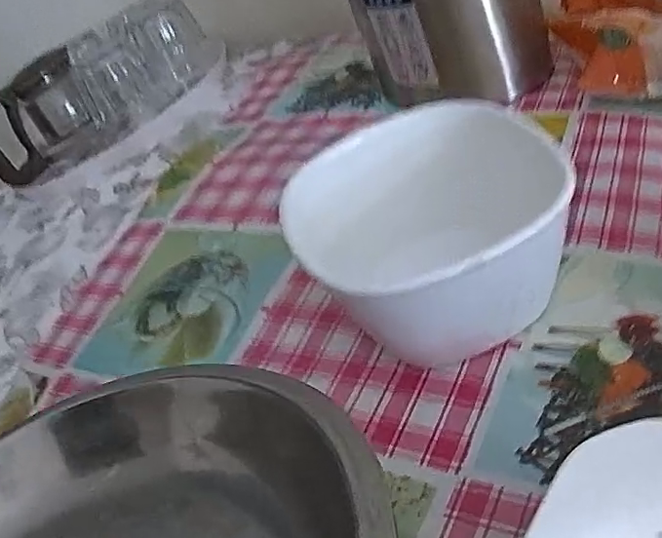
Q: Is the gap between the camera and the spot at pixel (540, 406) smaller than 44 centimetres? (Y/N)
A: Y.
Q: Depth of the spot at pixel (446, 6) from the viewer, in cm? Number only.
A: 33.7
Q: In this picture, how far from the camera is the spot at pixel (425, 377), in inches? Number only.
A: 9.4
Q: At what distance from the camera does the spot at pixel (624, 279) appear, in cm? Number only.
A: 23.9
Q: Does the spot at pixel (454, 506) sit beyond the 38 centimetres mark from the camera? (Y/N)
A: N.
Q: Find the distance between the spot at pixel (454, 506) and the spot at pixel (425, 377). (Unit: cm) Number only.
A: 5.9
